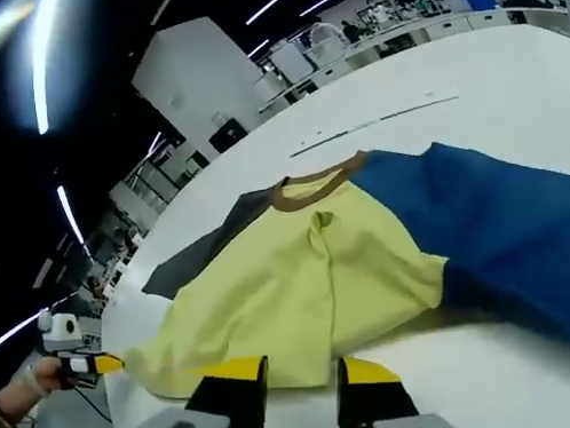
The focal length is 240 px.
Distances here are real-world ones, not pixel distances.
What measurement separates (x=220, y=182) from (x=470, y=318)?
2.370 ft

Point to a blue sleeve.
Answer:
(537, 227)

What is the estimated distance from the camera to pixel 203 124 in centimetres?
278.0

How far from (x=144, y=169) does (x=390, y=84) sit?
595.0 cm

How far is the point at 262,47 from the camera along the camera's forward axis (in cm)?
467.0

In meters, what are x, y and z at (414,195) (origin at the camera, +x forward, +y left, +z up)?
(0.155, -0.092, 0.016)

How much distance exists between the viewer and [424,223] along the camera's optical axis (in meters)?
0.132

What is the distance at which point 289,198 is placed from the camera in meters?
0.287

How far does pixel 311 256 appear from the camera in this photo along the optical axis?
0.178m

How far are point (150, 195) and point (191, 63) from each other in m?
3.830

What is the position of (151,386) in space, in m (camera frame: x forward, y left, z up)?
(0.185, 0.153, -0.182)

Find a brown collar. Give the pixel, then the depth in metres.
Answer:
[314, 187], 0.268 metres

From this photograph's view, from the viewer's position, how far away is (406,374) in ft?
0.268

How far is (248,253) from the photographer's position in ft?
0.847

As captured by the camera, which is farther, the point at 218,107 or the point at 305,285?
the point at 218,107

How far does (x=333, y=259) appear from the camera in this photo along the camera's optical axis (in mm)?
165

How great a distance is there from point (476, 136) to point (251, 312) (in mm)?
240

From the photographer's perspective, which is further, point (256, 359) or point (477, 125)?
point (477, 125)

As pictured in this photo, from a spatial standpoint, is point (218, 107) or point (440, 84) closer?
point (440, 84)
